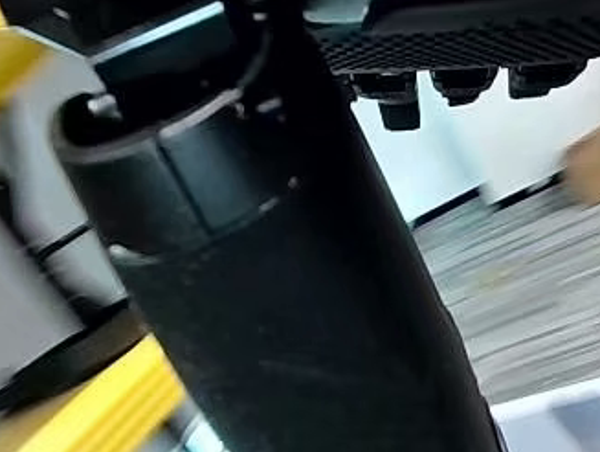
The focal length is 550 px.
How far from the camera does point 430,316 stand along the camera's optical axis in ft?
0.235

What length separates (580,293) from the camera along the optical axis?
1.219m

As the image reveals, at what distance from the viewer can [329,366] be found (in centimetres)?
6.7

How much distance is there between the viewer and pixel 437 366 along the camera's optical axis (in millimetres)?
72

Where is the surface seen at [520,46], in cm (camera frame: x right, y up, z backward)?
(2.9, 2.4, -7.0)

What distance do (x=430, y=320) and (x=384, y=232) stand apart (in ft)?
0.046

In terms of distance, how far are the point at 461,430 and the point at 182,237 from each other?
4.6 centimetres

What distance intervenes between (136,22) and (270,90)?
0.014 metres

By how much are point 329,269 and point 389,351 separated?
0.014 metres

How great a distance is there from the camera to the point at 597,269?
1.261 metres

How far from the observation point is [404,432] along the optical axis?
0.072m

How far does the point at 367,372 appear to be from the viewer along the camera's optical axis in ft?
0.224

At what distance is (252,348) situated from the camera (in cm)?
6.7

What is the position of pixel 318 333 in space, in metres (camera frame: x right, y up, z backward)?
(0.002, -0.013, -0.066)

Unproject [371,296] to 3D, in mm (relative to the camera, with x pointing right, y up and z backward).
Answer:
(9, -8, -66)

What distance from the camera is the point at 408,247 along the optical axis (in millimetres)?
72
